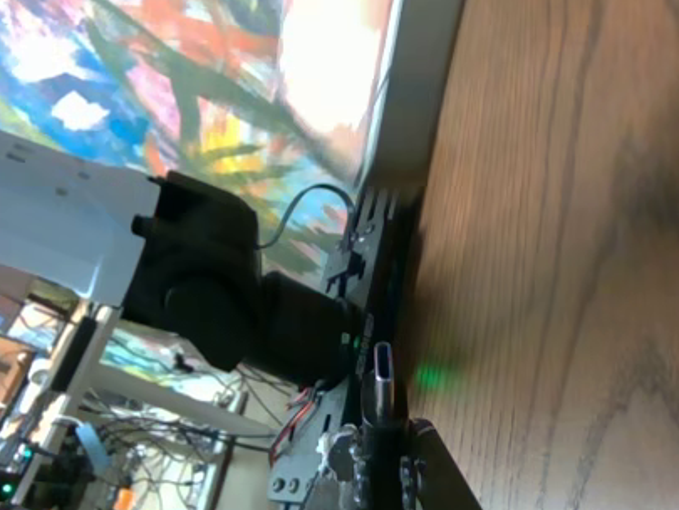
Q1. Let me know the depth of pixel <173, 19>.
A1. 0.927 m

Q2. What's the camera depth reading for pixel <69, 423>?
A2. 1.273 m

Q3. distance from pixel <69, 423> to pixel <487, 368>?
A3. 1.255 m

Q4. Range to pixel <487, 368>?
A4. 0.285 m

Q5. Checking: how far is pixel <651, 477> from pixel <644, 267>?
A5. 0.090 m

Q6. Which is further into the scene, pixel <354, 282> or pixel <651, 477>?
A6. Pixel <354, 282>

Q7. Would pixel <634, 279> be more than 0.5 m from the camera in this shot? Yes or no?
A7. No

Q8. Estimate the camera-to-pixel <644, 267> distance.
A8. 0.234 m

